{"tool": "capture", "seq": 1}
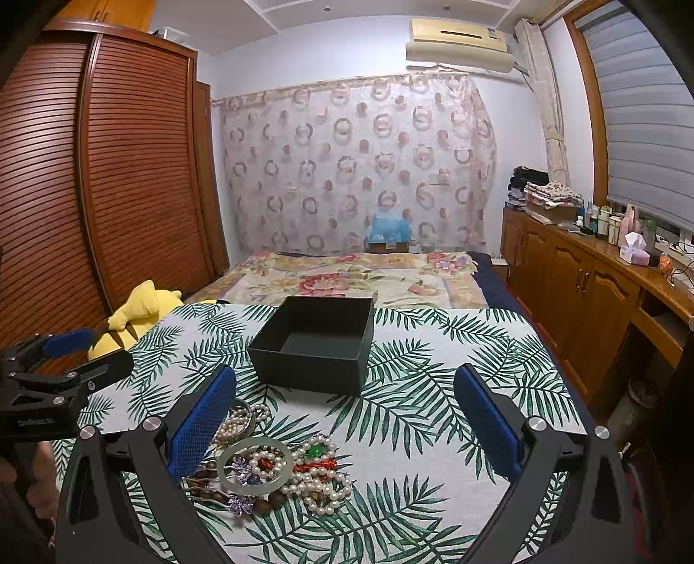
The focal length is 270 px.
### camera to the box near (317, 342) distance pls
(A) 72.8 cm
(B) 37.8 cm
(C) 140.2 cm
(B)

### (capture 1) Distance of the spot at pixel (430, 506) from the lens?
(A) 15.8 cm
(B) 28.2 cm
(A)

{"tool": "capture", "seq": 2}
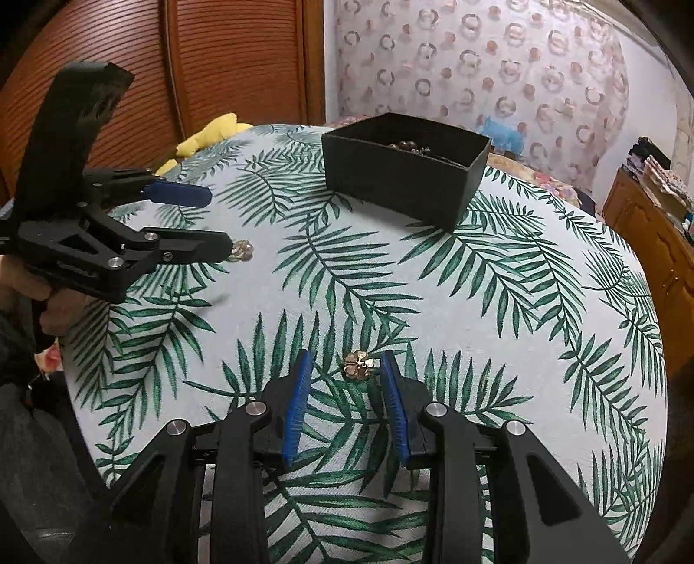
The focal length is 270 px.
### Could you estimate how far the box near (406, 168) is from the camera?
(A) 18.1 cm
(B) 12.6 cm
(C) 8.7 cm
(A)

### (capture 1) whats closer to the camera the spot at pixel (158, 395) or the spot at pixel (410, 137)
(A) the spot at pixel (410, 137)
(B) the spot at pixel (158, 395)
(B)

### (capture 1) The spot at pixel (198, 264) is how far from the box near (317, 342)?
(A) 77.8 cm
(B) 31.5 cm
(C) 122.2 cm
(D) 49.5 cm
(C)

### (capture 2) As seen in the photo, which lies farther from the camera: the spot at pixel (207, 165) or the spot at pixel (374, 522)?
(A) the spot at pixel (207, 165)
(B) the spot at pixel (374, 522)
(A)

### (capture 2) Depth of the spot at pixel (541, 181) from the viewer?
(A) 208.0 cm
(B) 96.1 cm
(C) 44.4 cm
(B)

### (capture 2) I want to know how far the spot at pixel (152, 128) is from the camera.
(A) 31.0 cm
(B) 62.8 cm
(B)

